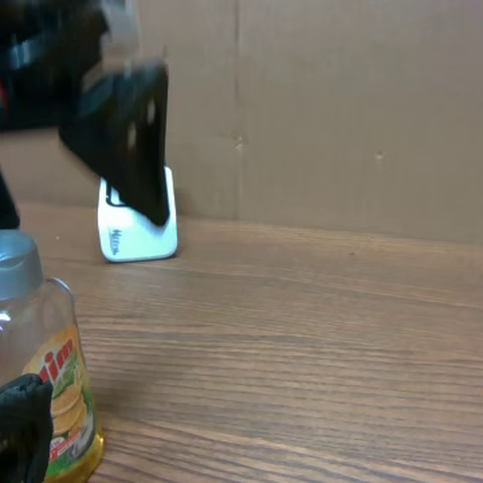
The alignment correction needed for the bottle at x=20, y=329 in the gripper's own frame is 12.9 centimetres left and 5.8 centimetres down.
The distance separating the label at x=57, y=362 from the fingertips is 18.2 centimetres.
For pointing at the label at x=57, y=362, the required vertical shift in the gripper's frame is down.
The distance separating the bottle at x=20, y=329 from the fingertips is 17.5 centimetres.
